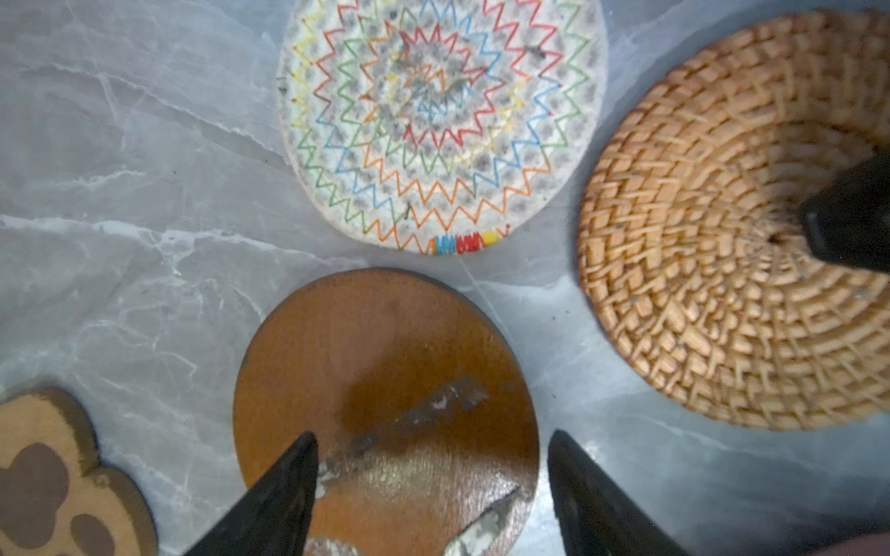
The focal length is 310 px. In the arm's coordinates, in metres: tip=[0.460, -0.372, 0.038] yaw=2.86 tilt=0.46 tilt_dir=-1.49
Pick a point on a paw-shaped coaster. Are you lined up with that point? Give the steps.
Paw-shaped coaster: pixel (72, 506)
Going straight down, the gripper lands at: (435, 438)
Offset right in the picture ≈ -0.161 m
Offset up in the picture ≈ -0.047 m
Picture right, in the arm's axes = (cos(yaw), sin(yaw)) = (cos(2.86), sin(2.86)) = (-0.961, 0.278)
Picture up, in the arm's axes = (-sin(yaw), cos(yaw)) = (-0.278, -0.961)
Move = offset right × picture right + offset up × picture up = -0.161 × (-0.961, 0.278) + (-0.047) × (-0.278, -0.961) = (0.168, 0.000) m
Target = tip + move = (0.460, -0.372) + (0.168, 0.000) = (0.628, -0.372) m
Distance to move = √(0.168² + 0.000²) = 0.168 m
Lined up (within 0.02 m)? 0.168 ≥ 0.02, so no
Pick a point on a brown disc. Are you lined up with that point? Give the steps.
Brown disc: pixel (378, 363)
Going straight down, the gripper lands at: (435, 438)
Offset right in the picture ≈ -0.019 m
Offset up in the picture ≈ 0.023 m
Picture right, in the arm's axes = (cos(yaw), sin(yaw)) = (cos(2.86), sin(2.86)) = (-0.961, 0.278)
Picture up, in the arm's axes = (-sin(yaw), cos(yaw)) = (-0.278, -0.961)
Move = offset right × picture right + offset up × picture up = -0.019 × (-0.961, 0.278) + 0.023 × (-0.278, -0.961) = (0.012, -0.027) m
Target = tip + move = (0.460, -0.372) + (0.012, -0.027) = (0.472, -0.399) m
Distance to move = √(0.012² + (-0.027)²) = 0.030 m
Lined up (within 0.02 m)? 0.030 ≥ 0.02, so no
